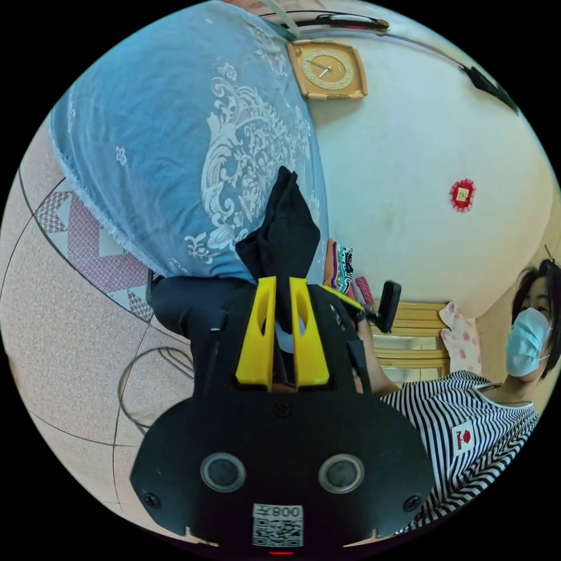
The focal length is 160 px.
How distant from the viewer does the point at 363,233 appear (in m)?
1.72

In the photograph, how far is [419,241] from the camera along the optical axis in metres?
1.51

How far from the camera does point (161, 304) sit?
1.347ft

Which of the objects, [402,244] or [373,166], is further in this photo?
[402,244]

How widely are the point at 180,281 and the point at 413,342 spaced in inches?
127.23

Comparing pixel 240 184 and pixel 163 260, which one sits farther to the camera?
pixel 163 260

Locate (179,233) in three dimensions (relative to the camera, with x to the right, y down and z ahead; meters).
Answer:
(-0.175, -0.090, 0.243)

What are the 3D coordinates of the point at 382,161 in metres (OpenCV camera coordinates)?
(0.876, -1.082, 1.026)

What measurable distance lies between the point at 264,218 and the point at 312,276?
735 mm

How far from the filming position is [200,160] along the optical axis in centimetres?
19.0

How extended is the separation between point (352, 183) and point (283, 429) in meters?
1.75

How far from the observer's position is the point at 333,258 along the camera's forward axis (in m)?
1.64

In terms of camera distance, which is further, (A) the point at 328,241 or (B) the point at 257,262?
(A) the point at 328,241

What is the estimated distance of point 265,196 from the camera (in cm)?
40.2

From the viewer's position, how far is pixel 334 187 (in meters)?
1.40

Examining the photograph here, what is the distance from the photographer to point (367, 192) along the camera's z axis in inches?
51.94

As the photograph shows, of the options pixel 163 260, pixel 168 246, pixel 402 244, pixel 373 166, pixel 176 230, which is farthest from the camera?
pixel 402 244

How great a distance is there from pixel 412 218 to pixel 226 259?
1934 millimetres

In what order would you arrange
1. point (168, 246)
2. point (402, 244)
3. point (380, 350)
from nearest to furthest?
1. point (168, 246)
2. point (402, 244)
3. point (380, 350)

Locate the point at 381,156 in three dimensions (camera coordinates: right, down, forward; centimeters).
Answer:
(85.2, -111.0, 99.1)

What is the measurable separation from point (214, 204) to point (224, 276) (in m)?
0.17

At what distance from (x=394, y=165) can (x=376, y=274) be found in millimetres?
1560

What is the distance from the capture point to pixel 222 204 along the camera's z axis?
25.4 centimetres
